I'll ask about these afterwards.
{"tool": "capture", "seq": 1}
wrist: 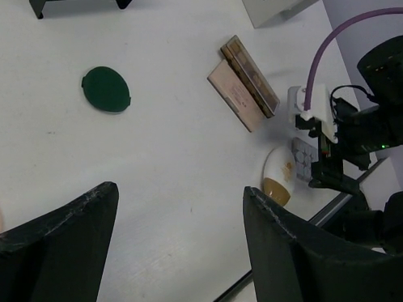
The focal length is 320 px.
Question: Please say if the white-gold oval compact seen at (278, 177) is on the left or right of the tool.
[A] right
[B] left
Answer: [A] right

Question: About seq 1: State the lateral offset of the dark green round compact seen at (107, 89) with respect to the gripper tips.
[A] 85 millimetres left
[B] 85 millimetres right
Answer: [A] 85 millimetres left

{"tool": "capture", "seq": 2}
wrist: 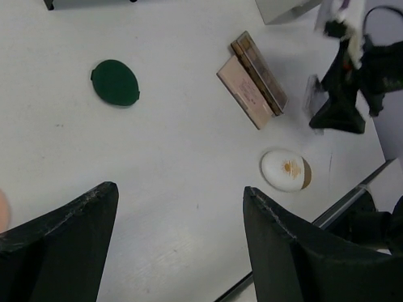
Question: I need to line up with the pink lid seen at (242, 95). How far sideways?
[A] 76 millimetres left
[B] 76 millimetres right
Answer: [B] 76 millimetres right

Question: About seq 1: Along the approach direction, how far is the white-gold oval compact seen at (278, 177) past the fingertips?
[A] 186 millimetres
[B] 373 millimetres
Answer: [A] 186 millimetres

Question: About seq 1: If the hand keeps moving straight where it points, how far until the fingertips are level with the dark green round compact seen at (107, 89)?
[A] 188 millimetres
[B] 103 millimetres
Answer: [A] 188 millimetres

